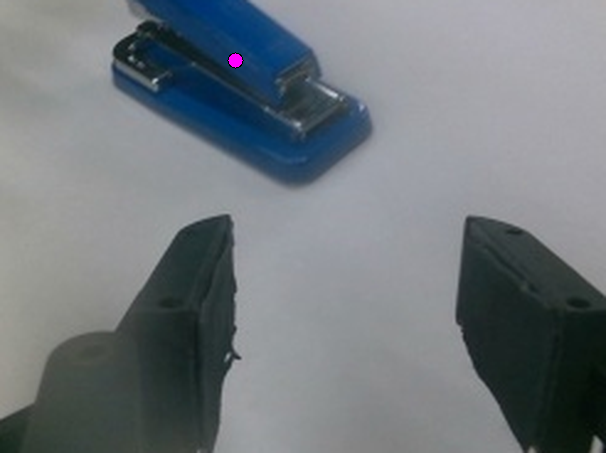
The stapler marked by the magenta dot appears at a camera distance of 20.4 cm.
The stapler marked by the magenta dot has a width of 5.7 cm.
